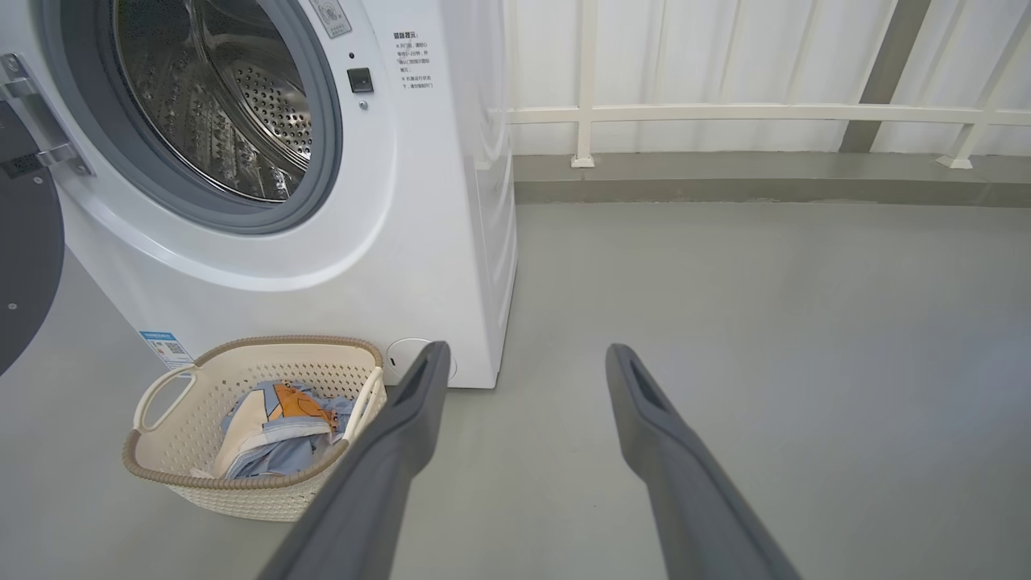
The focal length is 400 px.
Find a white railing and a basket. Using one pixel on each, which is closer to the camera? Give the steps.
White railing: at (602, 113), depth ≈ 111.0 cm
Basket: at (173, 445), depth ≈ 48.8 cm
Depths: 48.8 < 111.0
Answer: basket
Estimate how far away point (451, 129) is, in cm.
37.8
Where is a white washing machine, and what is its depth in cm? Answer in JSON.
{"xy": [259, 130], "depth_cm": 62.2}
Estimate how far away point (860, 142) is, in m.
1.168
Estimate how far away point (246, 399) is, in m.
0.538
